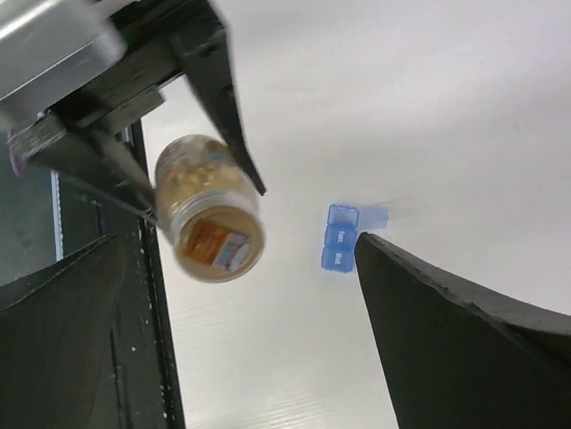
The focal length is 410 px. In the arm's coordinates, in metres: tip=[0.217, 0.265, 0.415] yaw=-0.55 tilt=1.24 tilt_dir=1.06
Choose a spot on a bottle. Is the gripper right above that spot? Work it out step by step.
Bottle: pixel (210, 209)
Spot straight below the gripper: (248, 256)
Error right in the image ~ -0.014 m
Error up in the image ~ 0.017 m
Image right, in the arm's axes = (cos(yaw), sin(yaw)) = (cos(-0.55), sin(-0.55)) = (0.853, -0.523)
Image up, in the arm's axes = (-sin(yaw), cos(yaw)) = (0.523, 0.853)
Move = error right * image right + error up * image up = -0.014 * (0.853, -0.523) + 0.017 * (0.523, 0.853) = (-0.003, 0.022) m
Goal = tip + move = (0.217, 0.265) + (-0.003, 0.022) = (0.214, 0.287) m
Length of the move = sqrt((-0.003)**2 + 0.022**2) = 0.022 m
Lined up (within 0.02 m)? 0.022 >= 0.02, so no
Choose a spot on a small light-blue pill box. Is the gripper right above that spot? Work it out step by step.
Small light-blue pill box: pixel (340, 236)
Spot straight below the gripper: (248, 256)
Error right in the image ~ 0.082 m
Error up in the image ~ 0.094 m
Image right, in the arm's axes = (cos(yaw), sin(yaw)) = (cos(-0.55), sin(-0.55)) = (0.853, -0.523)
Image up, in the arm's axes = (-sin(yaw), cos(yaw)) = (0.523, 0.853)
Move = error right * image right + error up * image up = 0.082 * (0.853, -0.523) + 0.094 * (0.523, 0.853) = (0.119, 0.037) m
Goal = tip + move = (0.217, 0.265) + (0.119, 0.037) = (0.336, 0.302) m
Length of the move = sqrt(0.119**2 + 0.037**2) = 0.125 m
Lined up (within 0.02 m)? 0.125 >= 0.02, so no
